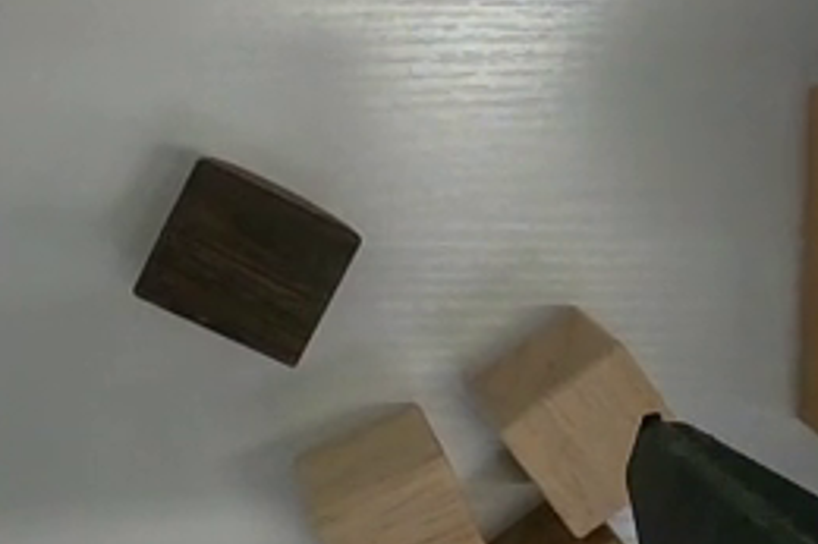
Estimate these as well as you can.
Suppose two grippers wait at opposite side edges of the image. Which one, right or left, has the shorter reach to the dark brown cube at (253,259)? left
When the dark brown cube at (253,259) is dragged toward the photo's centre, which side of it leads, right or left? right
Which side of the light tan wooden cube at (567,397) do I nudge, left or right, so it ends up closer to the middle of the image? right
